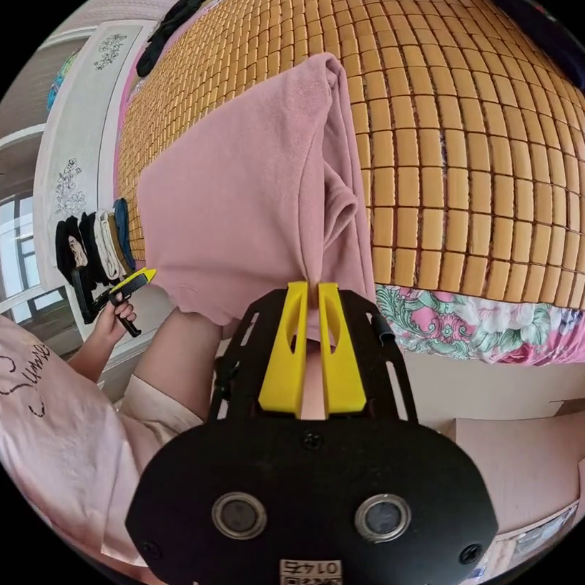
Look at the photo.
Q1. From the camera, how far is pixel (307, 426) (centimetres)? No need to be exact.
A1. 5 centimetres

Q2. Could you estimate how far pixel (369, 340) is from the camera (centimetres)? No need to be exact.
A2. 8 centimetres

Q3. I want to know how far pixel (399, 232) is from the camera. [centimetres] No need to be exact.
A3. 16 centimetres

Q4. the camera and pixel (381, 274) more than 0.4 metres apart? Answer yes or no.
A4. no

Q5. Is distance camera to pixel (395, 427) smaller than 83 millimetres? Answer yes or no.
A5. yes

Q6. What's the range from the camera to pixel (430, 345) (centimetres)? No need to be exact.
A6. 18 centimetres

